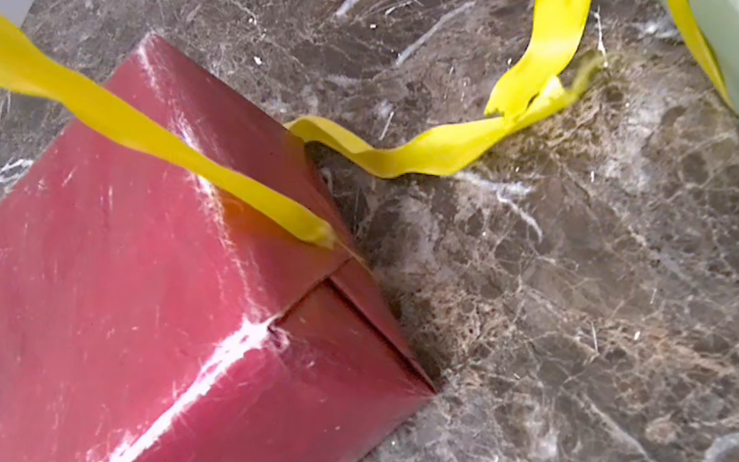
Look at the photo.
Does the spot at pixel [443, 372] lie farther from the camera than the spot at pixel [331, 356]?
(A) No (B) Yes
(B) Yes
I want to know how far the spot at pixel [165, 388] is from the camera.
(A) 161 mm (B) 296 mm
(A) 161 mm
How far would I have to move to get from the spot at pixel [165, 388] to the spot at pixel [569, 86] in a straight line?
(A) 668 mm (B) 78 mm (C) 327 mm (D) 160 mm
(D) 160 mm
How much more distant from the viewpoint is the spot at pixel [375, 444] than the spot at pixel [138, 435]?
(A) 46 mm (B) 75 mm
(A) 46 mm
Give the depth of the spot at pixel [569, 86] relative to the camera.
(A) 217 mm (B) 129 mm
(A) 217 mm
